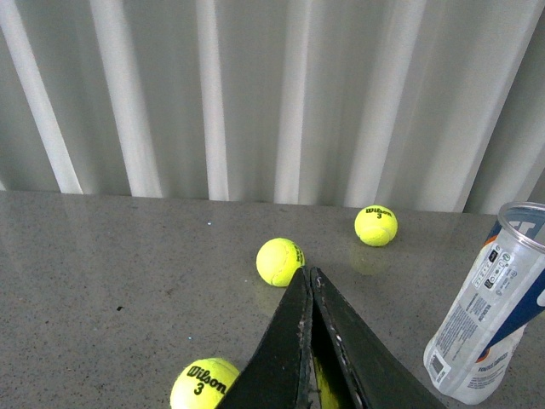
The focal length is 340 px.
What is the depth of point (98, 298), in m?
0.449
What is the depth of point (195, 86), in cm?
58.9
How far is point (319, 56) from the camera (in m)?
0.545
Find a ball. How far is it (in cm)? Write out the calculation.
Pixel: (375, 225)
Edges: (354, 225), (397, 225)
Size in pixels = 397 - 354 = 43 px
Real size ≈ 6.8 cm
Depth = focal length * real size / size in pixels = 340 * 6.8 / 43 = 53.8 cm
